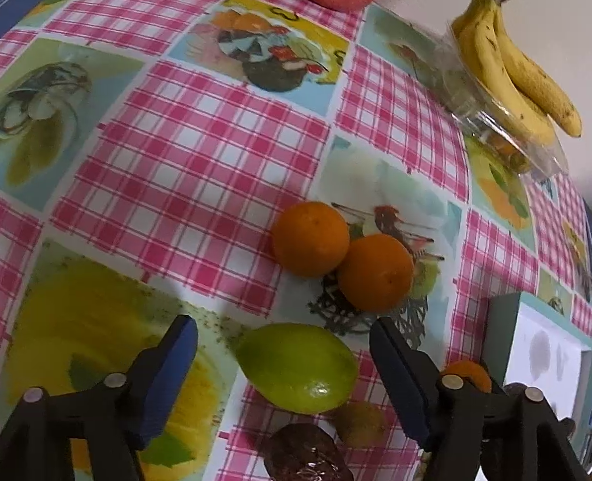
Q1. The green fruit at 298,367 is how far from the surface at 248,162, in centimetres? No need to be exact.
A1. ~11 cm

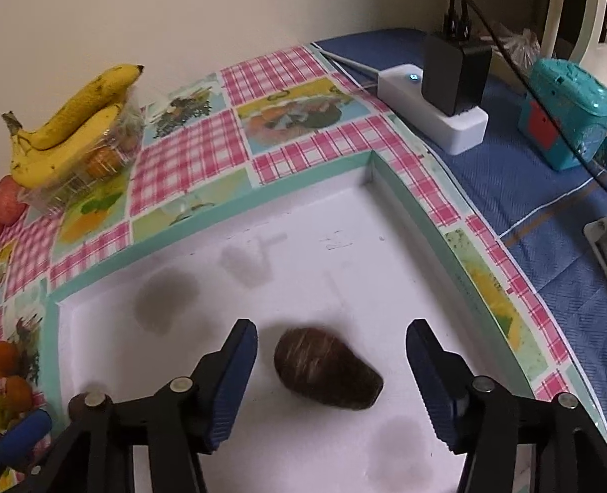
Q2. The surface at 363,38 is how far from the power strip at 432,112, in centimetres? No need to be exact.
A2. ~26 cm

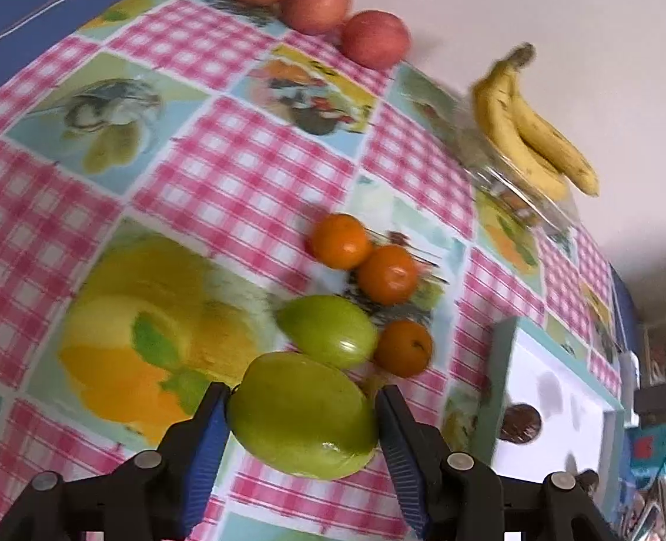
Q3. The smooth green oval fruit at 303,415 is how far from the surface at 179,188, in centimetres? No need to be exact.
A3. ~17 cm

